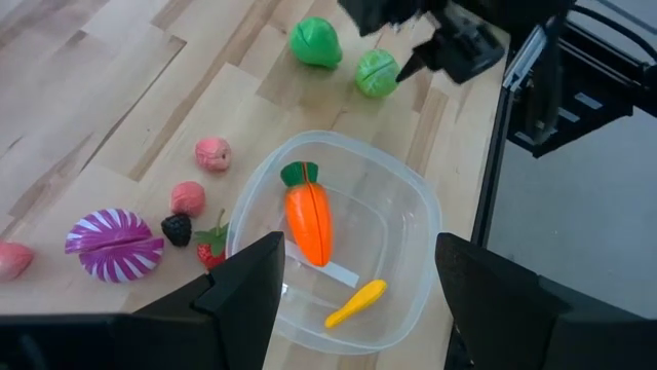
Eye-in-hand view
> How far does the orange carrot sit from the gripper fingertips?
17.0 cm
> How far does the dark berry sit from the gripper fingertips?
20.8 cm
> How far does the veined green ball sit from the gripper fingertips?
29.5 cm
